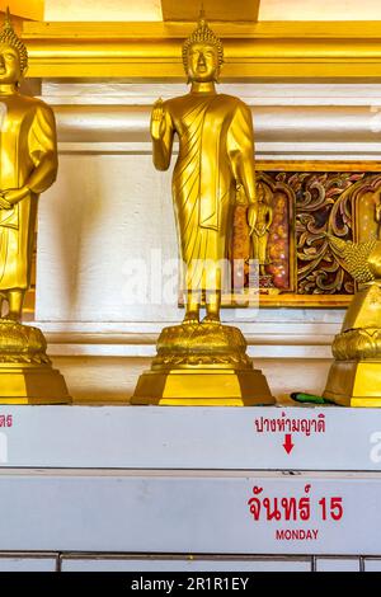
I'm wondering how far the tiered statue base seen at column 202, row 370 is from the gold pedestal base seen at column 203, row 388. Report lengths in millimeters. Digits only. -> 44
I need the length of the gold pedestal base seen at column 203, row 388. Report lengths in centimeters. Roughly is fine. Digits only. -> 31
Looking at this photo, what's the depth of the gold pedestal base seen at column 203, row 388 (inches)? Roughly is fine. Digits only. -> 104
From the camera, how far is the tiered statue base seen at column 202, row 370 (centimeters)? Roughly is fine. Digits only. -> 265
